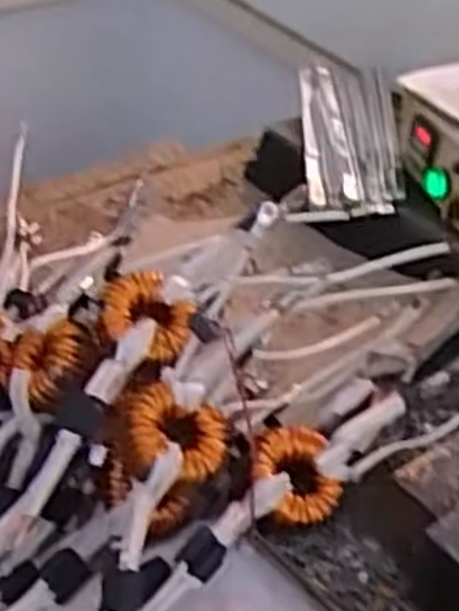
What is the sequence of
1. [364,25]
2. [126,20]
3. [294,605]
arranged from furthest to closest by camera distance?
1. [126,20]
2. [364,25]
3. [294,605]

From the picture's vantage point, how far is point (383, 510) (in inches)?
32.62

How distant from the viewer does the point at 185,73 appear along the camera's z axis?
1.66m

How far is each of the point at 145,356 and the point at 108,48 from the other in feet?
3.49

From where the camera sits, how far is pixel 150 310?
0.79 metres

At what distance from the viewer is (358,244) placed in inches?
43.37

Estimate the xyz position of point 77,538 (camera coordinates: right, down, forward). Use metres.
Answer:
(-0.112, 0.171, 0.728)

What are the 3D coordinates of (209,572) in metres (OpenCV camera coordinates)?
(-0.014, 0.185, 0.683)

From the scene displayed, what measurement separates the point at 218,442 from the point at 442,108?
19.74 inches

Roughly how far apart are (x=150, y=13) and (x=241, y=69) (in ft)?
0.59

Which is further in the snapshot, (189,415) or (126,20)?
(126,20)

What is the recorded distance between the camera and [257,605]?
0.71m

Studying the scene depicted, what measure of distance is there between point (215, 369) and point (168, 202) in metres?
0.45

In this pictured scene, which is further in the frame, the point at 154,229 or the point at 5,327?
the point at 154,229

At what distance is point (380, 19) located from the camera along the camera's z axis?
1.37 metres

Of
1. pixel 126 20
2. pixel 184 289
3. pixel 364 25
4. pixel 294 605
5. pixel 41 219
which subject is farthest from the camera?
pixel 126 20

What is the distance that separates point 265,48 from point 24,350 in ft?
2.88

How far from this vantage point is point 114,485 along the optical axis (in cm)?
72.0

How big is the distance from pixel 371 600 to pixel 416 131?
560mm

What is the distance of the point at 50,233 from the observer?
111.2cm

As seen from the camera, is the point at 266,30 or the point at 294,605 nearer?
the point at 294,605

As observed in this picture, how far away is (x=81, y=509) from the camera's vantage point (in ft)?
2.57

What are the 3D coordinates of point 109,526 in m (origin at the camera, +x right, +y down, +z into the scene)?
(-0.089, 0.164, 0.736)
